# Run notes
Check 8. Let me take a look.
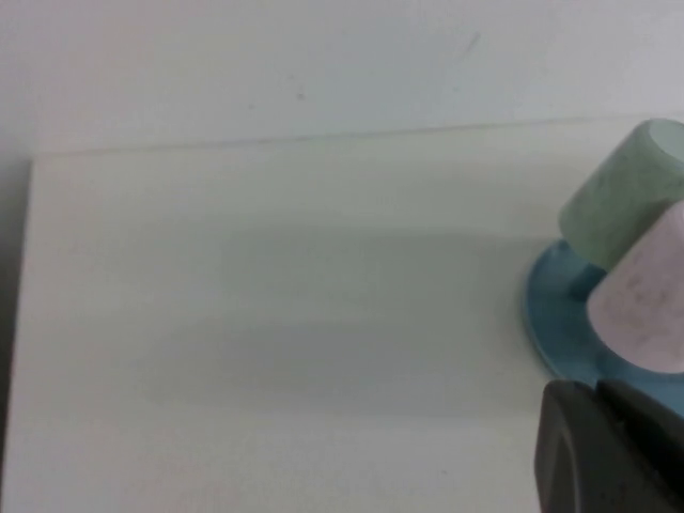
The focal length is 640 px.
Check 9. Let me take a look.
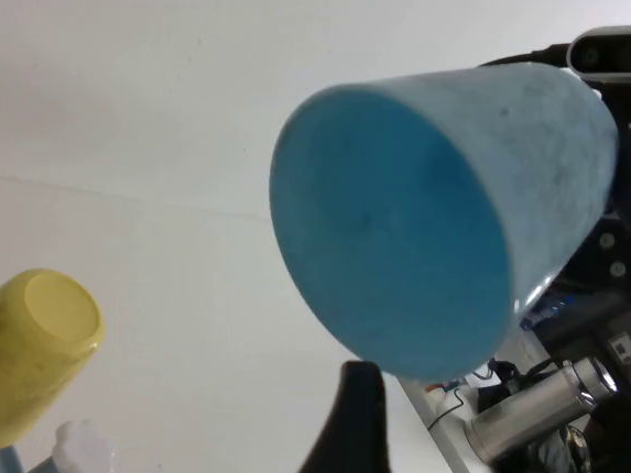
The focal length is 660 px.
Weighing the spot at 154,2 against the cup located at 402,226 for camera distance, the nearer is the cup located at 402,226.
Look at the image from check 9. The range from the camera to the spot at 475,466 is 102.4 centimetres.
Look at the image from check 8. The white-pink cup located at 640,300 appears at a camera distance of 38.3 centimetres.
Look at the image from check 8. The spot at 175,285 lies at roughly 48.6 centimetres from the camera.
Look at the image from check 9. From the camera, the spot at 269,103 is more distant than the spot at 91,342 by 38.9 centimetres.
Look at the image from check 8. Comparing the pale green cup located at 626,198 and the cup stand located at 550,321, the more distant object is the cup stand.
